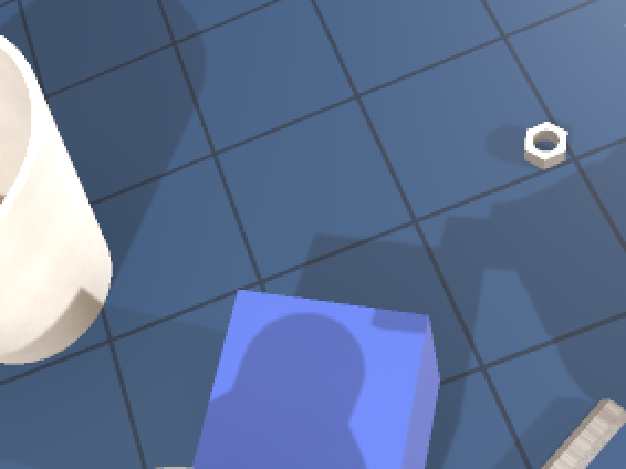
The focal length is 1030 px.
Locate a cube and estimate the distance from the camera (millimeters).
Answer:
[324, 414], 270 millimeters

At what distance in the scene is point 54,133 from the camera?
292 millimetres

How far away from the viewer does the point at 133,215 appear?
0.372 metres

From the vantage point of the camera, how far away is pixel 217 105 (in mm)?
387

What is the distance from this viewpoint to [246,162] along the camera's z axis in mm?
374

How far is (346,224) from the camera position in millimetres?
356

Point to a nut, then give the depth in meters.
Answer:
(540,136), 0.355 meters

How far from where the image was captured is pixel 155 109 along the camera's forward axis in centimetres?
39.2
